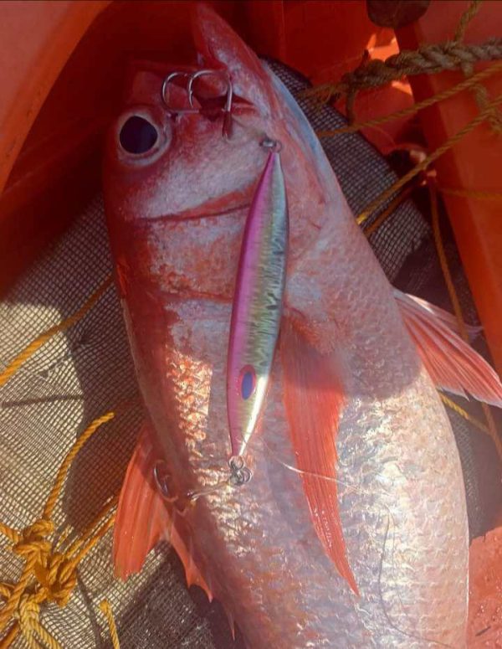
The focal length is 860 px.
Question: Would you say the fishing jig @ <251, 277> lies more than 0.29 meters from where the camera is?
(A) Yes
(B) No
Answer: (A)

Question: Check the photo: how much farther is the spot at pixel <103, 440> than the spot at pixel <300, 554>?
(A) 0.09 meters
(B) 0.20 meters
Answer: (A)

Question: I want to know how far the spot at pixel <269, 411> is from the camera.
(A) 0.41 meters
(B) 0.19 meters
Answer: (A)

Question: At what distance from the camera does the spot at pixel <364, 324> appear?
(A) 0.10 meters
(B) 0.42 meters
(C) 0.20 meters
Answer: (B)

Question: For the log: distance between the spot at pixel <364, 324> and the fishing jig @ <251, 277>?
(A) 0.07 meters
(B) 0.03 meters
Answer: (A)

